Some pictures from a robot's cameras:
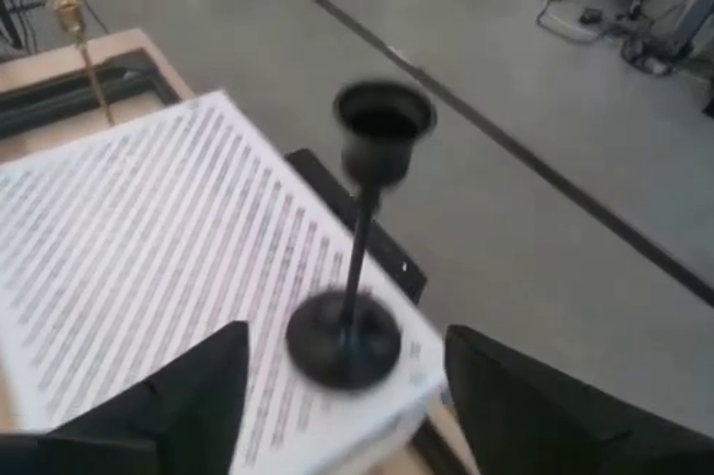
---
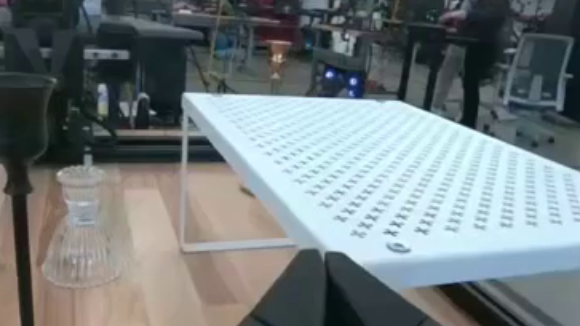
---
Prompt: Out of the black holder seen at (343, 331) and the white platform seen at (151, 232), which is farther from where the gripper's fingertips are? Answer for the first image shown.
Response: the white platform

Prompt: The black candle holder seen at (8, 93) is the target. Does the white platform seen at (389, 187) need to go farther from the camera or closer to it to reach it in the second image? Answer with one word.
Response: closer

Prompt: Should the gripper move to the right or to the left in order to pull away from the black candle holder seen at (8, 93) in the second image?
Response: right

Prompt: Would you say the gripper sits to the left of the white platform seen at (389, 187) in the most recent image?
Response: yep

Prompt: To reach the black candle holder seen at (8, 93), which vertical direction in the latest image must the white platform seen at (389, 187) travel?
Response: up

